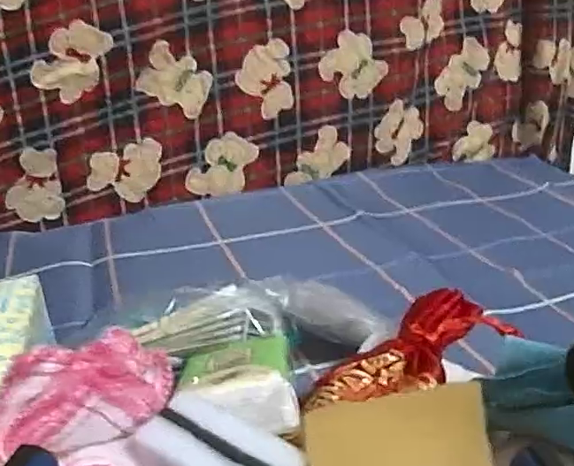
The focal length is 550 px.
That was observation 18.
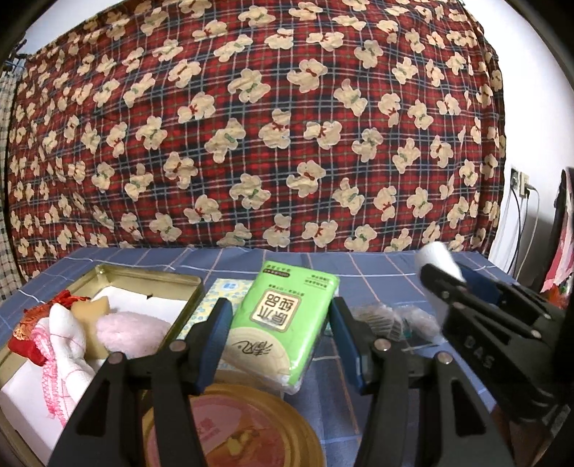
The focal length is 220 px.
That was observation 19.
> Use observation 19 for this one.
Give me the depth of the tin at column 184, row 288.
0.252m
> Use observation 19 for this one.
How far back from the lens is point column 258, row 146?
0.384m
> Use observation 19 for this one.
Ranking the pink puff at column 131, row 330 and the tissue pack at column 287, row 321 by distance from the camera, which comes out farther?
The pink puff
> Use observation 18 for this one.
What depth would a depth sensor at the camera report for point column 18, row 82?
0.418m
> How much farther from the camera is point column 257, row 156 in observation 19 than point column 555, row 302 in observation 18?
0.055m
